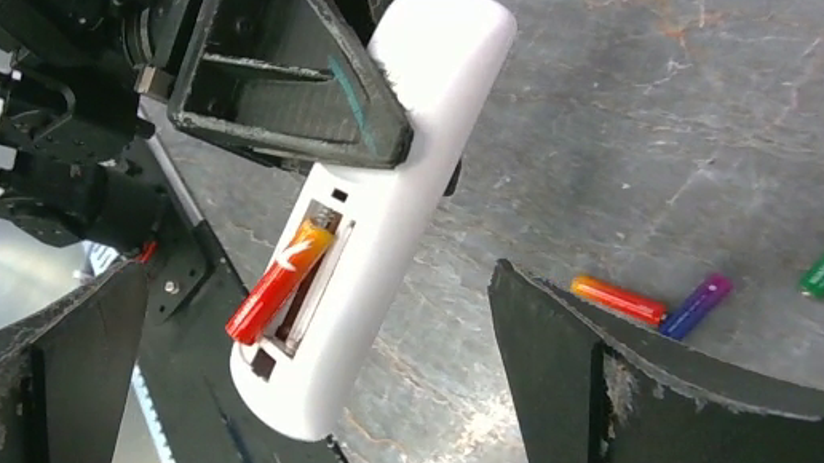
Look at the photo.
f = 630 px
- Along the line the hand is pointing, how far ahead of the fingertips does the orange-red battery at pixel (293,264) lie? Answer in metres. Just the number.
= 0.022
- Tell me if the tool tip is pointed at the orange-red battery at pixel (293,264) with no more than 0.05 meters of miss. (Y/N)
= Y
